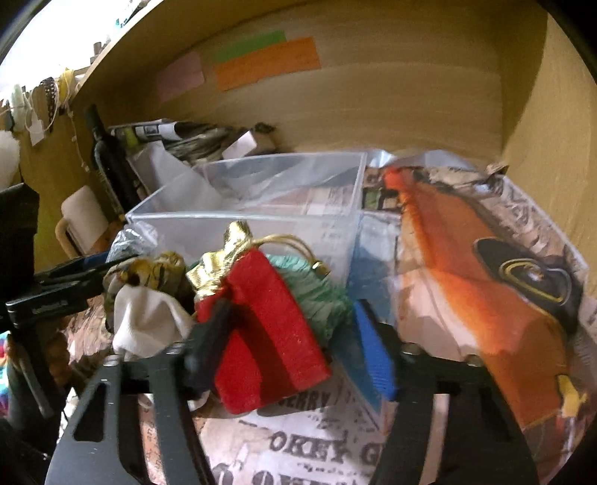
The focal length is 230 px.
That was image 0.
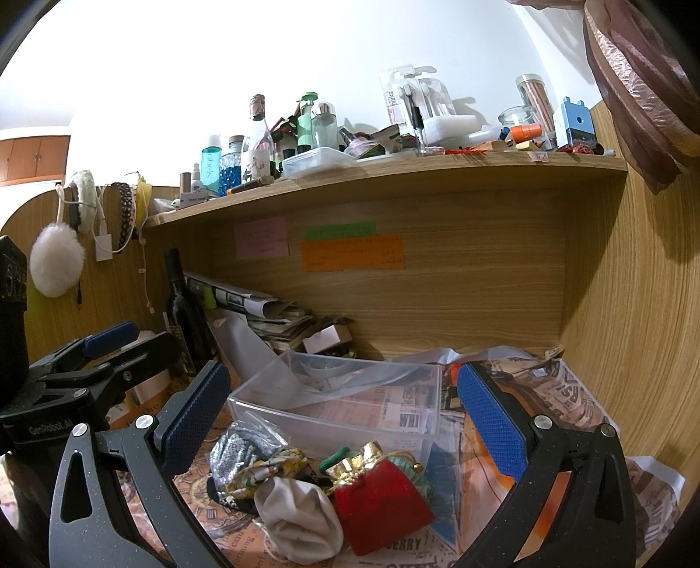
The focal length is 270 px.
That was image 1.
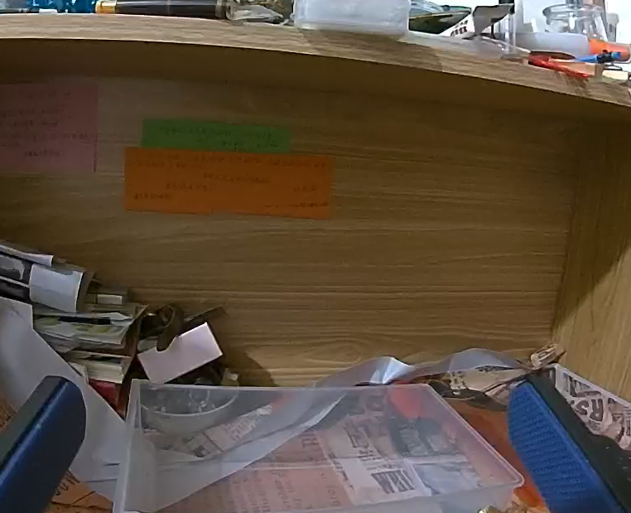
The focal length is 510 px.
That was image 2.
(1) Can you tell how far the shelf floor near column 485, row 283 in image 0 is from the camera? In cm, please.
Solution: About 15.1cm from the camera.
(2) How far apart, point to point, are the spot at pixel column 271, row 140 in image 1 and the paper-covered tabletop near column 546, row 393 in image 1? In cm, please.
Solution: ~59.3cm
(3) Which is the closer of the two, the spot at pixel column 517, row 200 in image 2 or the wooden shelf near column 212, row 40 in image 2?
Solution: Pretty sure it's the wooden shelf near column 212, row 40 in image 2.
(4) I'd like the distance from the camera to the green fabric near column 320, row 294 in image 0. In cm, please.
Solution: About 12.8cm from the camera.
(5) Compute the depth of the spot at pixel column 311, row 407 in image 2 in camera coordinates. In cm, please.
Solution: Looks like 42.8cm.
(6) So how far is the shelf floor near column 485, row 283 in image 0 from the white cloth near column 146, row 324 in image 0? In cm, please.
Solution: Approximately 26.1cm.
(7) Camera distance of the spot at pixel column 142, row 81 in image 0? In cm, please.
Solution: The spot at pixel column 142, row 81 in image 0 sits about 37.5cm away.
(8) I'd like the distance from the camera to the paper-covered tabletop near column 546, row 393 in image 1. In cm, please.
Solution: 33.0cm.
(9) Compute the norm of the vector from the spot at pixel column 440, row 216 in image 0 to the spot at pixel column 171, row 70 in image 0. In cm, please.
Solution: Approximately 59.1cm.
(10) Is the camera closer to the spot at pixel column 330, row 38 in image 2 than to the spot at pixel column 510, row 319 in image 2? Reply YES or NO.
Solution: YES
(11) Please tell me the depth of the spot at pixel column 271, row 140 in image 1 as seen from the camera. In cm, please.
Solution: Close to 34.8cm.
